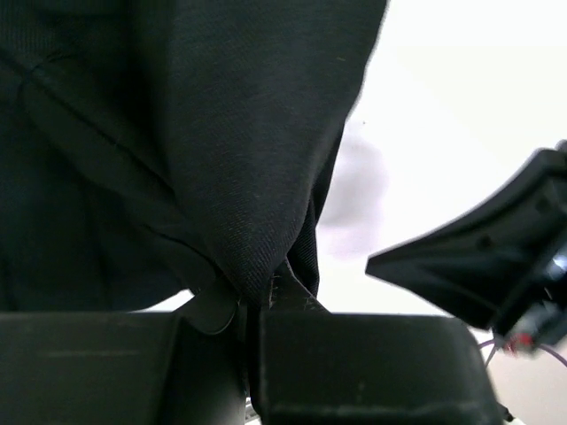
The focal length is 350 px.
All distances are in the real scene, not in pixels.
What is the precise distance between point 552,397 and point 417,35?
74.3 centimetres

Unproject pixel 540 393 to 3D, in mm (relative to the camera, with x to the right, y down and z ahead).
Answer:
(518, 348, 675)

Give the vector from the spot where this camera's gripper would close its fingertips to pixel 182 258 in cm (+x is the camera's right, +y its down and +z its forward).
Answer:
(-4.9, 0.7, 5.0)

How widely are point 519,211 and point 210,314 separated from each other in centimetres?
16.1

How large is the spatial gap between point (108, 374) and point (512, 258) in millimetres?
189

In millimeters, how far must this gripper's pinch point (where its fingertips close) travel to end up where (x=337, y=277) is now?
230

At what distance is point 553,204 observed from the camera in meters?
0.14

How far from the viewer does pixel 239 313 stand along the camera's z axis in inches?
3.26

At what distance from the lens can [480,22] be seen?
0.33m

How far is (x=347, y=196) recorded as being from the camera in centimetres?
32.4

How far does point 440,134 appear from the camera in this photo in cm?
36.2

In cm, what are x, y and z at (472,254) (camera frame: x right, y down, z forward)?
(10.4, 2.0, 18.3)

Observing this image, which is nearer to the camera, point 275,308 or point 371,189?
point 275,308

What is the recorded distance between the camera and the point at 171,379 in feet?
0.14

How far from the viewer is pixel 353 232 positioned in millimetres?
349

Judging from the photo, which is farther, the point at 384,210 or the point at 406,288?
the point at 384,210

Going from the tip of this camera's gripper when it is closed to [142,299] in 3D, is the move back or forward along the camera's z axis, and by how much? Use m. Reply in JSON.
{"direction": "forward", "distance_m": 0.081}

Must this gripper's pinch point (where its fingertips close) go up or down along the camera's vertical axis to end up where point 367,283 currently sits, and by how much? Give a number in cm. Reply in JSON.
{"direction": "down", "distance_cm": 6.1}

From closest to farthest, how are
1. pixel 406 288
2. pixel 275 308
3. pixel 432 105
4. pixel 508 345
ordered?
pixel 275 308 → pixel 508 345 → pixel 406 288 → pixel 432 105

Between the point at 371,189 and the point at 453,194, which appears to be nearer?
the point at 371,189

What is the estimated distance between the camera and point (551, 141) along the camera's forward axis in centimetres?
51.2

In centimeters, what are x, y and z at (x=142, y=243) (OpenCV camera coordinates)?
(-8.1, 1.7, 20.8)

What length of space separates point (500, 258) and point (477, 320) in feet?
0.20

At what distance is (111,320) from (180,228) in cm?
15.7

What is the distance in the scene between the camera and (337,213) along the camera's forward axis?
0.33 m

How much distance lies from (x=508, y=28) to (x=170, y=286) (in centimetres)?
41.0

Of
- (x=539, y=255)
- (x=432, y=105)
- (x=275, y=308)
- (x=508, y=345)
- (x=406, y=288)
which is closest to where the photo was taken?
(x=275, y=308)
